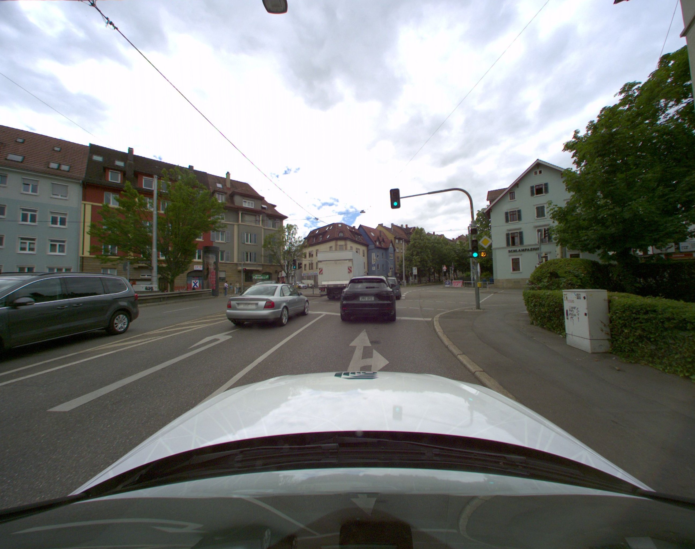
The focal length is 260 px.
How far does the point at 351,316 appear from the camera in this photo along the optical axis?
868cm

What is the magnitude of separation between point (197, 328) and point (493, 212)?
1570 inches

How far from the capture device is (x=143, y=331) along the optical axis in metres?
7.54

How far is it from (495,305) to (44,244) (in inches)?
1810

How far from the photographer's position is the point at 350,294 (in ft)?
28.1

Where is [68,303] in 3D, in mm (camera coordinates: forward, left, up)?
(5839, 6382, -684)

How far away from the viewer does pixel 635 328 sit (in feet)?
12.5

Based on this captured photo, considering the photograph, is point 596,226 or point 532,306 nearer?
point 532,306

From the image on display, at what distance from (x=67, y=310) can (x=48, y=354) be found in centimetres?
113

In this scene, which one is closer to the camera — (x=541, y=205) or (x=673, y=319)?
(x=673, y=319)

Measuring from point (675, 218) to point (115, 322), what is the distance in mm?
15560

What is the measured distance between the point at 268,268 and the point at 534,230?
4161cm

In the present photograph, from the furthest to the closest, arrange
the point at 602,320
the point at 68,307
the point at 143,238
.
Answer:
the point at 143,238
the point at 68,307
the point at 602,320

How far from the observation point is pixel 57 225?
3398 centimetres

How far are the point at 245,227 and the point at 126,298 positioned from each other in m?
39.4

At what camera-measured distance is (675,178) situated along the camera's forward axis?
8.76 meters

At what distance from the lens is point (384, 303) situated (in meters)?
8.42

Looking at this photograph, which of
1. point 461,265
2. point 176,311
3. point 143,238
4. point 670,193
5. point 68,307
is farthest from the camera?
point 461,265

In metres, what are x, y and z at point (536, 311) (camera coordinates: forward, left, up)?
(6.43, -4.55, -0.94)

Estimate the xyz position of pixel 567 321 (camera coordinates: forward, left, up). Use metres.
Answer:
(4.92, -4.07, -0.90)

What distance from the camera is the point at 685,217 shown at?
685cm

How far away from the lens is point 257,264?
4513 centimetres

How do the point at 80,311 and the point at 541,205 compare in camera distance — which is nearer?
the point at 80,311
